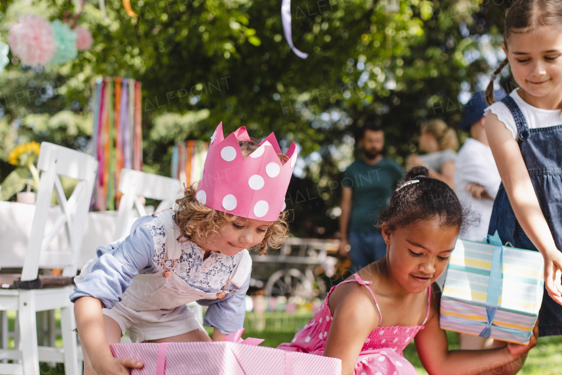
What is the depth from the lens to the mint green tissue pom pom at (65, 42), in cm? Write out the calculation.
Edges: (58, 20), (57, 64)
True size across the line of sight ≈ 35.5 cm
Apparent size = √((58 - 57)² + (64 - 20)²) = 44 px
Focal length ≈ 620 px
Distance = focal length · true size / apparent size = 620 · 35.5 / 44 = 500.2 cm
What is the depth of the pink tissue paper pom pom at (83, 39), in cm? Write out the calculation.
Edges: (82, 26), (82, 50)
True size across the line of sight ≈ 21.3 cm
Apparent size = 50 - 26 = 24 px
Distance = focal length · true size / apparent size = 620 · 21.3 / 24 = 550.2 cm
